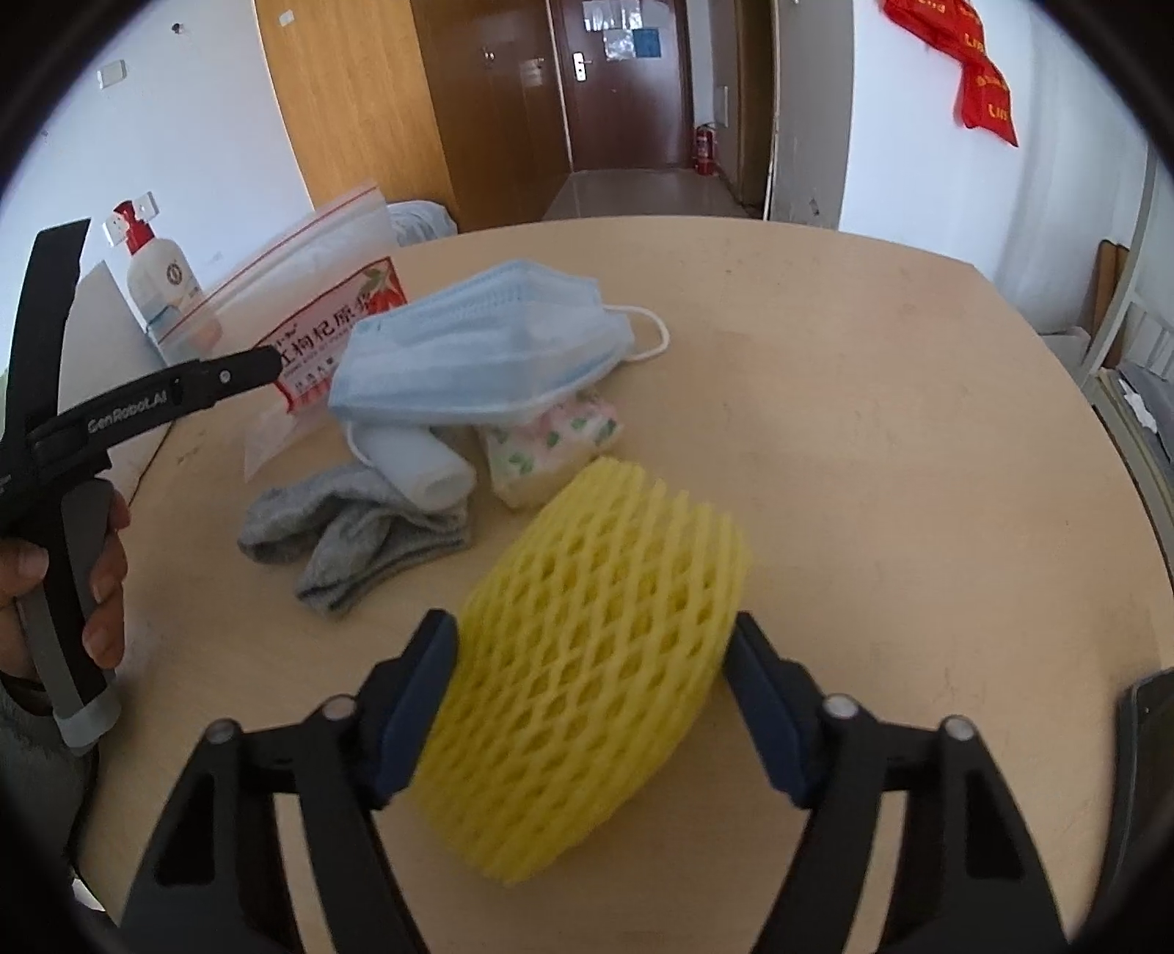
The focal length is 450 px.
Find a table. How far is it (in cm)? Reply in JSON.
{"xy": [881, 441], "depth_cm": 16.7}
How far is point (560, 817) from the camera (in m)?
0.077
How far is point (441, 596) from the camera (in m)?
0.147
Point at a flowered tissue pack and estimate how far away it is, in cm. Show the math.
Pixel: (551, 448)
Opposite edges: (490, 475), (620, 429)
Apparent size = √((620 − 490)² + (475 − 429)²) = 138 px
True size ≈ 4.8 cm
Distance = focal length × true size ÷ apparent size = 450 × 4.8 ÷ 138 = 15.7 cm
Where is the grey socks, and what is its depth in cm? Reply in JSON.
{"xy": [353, 536], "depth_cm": 13.4}
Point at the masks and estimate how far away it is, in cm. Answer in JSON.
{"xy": [485, 353], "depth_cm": 13.2}
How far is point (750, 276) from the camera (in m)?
0.257
